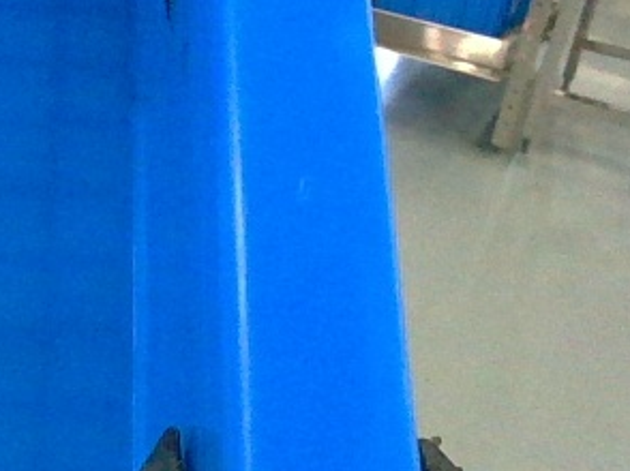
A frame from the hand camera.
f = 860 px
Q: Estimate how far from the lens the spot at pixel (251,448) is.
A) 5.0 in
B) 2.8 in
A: B
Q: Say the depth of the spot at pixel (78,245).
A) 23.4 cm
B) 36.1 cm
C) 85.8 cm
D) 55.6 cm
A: A
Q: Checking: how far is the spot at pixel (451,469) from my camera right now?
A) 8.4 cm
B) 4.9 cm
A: A
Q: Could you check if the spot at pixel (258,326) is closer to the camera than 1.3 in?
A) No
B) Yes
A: A
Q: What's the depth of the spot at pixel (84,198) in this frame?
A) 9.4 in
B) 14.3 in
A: A
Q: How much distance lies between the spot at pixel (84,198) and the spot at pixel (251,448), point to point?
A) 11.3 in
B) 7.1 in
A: B
